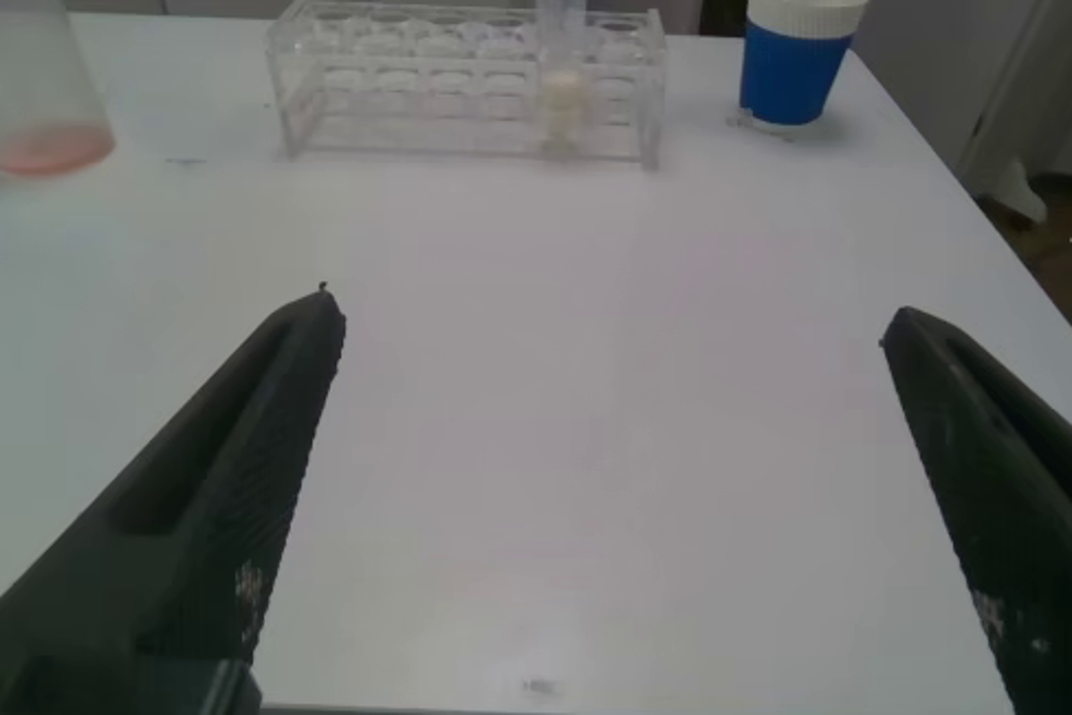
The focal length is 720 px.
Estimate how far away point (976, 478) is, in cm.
9.3
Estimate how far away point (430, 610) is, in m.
0.236
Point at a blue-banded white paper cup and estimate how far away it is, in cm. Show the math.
Location: (802, 27)
Endpoints: (746, 46), (843, 54)
Span in pixels = sqrt((843 - 746)^2 + (54 - 46)^2) = 97 px
Real span: about 6.2 cm
Depth = focal length * real span / span in pixels = 720 * 6.2 / 97 = 46.0 cm
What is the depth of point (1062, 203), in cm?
171.0
